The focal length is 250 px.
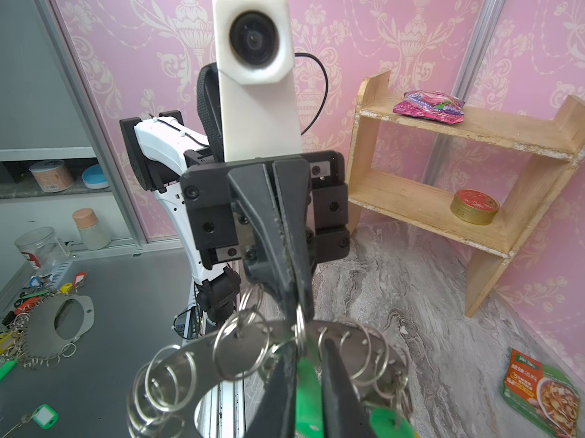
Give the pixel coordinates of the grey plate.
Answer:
(201, 350)

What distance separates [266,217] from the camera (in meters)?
0.110

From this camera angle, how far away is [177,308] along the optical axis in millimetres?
645

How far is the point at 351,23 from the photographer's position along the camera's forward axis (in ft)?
1.971

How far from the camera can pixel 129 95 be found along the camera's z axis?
0.608 m

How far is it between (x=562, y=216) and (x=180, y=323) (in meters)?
0.927

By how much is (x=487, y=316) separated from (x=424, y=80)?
65.2cm

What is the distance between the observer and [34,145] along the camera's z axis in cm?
67.7

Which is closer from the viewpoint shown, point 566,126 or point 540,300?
point 566,126

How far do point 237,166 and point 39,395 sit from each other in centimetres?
67.0

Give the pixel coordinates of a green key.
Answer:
(307, 390)

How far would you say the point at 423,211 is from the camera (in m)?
0.614

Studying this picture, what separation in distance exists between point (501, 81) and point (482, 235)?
16.49 inches

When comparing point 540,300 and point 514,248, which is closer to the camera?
point 514,248

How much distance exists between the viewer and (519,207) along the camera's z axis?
0.516 metres

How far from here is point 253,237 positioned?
14.0 cm

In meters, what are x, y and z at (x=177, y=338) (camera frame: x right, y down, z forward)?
(-0.262, 0.257, 0.587)

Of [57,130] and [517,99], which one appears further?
[57,130]

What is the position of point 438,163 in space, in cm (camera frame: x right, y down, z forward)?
(53.4, -19.1, 86.3)
